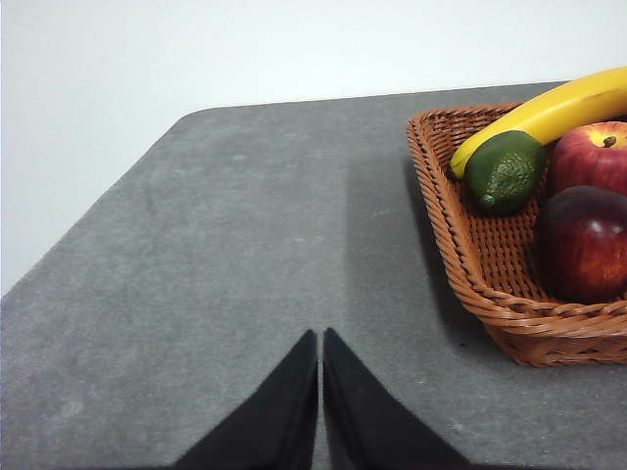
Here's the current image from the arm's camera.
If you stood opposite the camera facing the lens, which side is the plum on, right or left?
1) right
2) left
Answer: 2
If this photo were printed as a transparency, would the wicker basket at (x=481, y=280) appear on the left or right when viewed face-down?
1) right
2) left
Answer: 2
